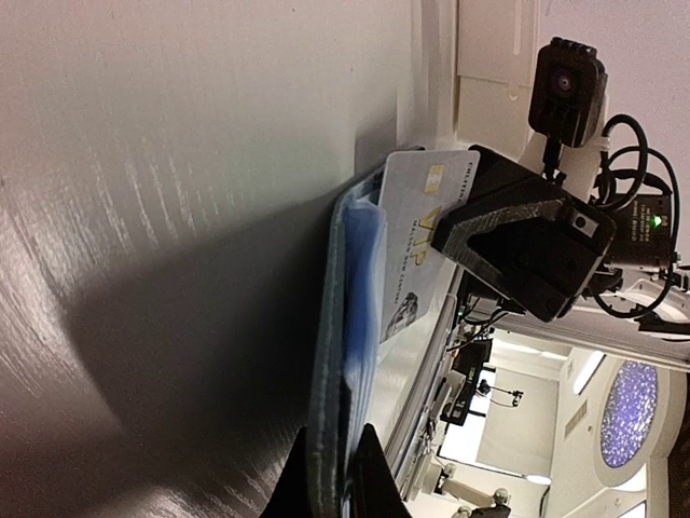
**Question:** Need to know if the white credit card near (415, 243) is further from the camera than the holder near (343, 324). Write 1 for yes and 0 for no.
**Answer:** 1

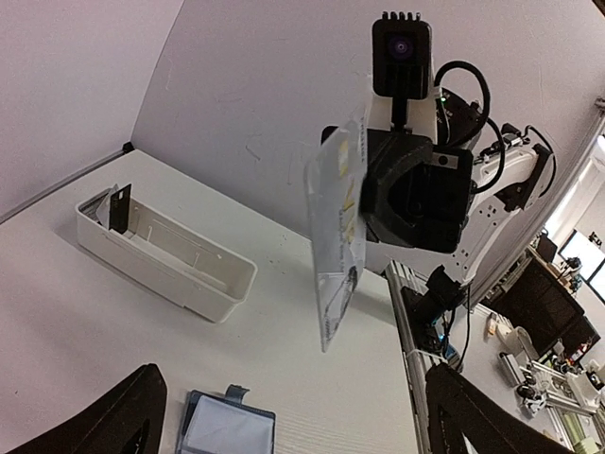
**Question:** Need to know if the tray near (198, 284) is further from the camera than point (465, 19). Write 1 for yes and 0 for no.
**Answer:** 0

